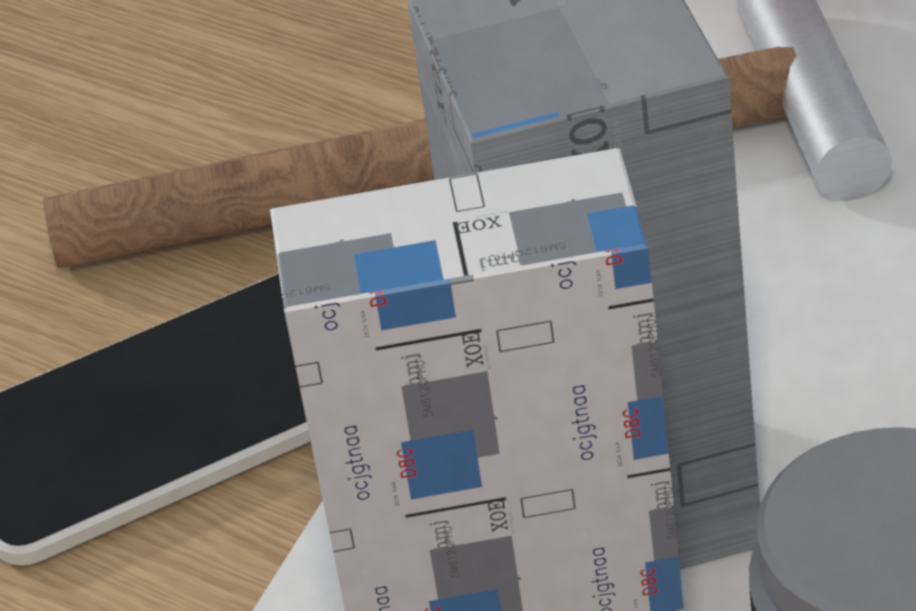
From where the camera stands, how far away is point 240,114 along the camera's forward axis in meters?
1.137

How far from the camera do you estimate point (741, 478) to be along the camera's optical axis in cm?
91.8

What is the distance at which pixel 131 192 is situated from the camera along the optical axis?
1.065 metres

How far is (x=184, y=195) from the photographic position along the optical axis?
1.064 metres

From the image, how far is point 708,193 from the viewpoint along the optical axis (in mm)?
846

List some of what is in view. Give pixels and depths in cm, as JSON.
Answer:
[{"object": "hammer", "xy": [251, 185], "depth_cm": 106.5}]

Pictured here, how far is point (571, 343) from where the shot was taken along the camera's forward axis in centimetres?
77.0

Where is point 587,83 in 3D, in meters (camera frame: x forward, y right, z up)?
(0.827, 0.034, 0.059)

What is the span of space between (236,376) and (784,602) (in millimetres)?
273

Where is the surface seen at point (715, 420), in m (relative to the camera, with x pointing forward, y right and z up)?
(0.900, 0.075, -0.033)

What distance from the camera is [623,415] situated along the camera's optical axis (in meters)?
0.788

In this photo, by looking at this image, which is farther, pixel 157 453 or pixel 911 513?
pixel 157 453

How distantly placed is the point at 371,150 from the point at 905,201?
18.3 centimetres

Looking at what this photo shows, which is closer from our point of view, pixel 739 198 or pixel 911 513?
pixel 911 513

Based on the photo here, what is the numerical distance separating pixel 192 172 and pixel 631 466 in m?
0.314

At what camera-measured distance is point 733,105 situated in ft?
3.535

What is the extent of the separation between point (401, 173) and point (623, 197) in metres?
0.308
